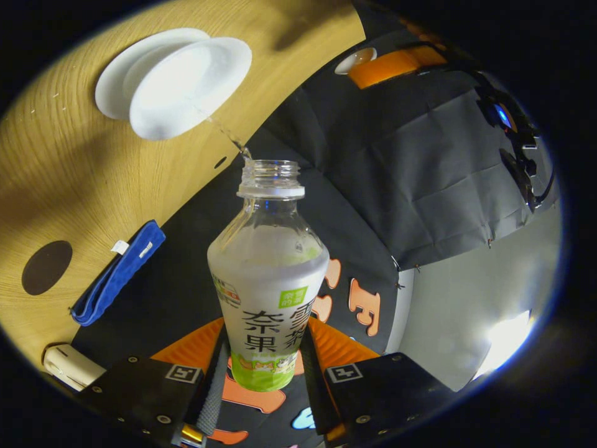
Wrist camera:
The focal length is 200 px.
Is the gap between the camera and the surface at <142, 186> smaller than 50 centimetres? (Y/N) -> Y.
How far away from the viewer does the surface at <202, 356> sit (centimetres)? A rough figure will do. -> 7 centimetres.
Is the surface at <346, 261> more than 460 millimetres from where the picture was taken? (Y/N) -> Y.
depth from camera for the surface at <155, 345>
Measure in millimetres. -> 301 millimetres.
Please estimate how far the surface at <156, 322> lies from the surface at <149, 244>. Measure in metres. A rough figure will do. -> 0.22 metres.
